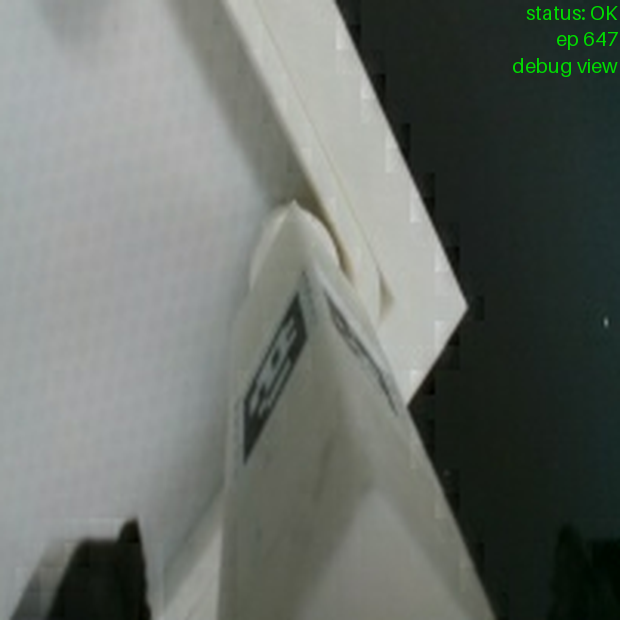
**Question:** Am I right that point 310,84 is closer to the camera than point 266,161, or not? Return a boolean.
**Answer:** true

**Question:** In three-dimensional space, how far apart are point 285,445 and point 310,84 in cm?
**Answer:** ~9.9 centimeters

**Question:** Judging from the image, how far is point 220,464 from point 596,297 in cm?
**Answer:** ~17.1 centimeters

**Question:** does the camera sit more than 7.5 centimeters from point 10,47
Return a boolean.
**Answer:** true

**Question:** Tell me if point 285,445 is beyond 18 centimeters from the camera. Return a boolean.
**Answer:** false

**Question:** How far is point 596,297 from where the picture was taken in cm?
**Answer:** ~21.8 centimeters

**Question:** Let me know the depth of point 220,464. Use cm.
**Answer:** ~20.1 centimeters

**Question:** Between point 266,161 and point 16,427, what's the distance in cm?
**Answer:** ~11.2 centimeters

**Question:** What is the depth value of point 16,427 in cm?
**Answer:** ~18.9 centimeters

